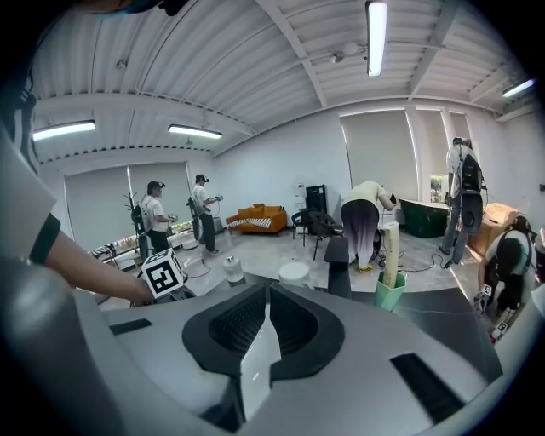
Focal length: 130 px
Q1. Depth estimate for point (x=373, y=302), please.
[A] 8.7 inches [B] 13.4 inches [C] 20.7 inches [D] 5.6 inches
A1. [A] 8.7 inches

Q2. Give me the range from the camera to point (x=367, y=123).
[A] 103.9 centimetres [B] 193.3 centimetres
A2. [B] 193.3 centimetres

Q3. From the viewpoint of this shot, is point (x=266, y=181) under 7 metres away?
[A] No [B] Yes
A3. [B] Yes

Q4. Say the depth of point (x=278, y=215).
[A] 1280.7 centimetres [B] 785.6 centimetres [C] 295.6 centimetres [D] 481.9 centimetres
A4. [C] 295.6 centimetres

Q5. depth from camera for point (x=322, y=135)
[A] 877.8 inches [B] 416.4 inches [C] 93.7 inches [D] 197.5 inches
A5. [C] 93.7 inches

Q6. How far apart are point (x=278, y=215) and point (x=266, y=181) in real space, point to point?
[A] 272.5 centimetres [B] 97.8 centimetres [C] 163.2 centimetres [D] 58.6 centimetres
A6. [B] 97.8 centimetres

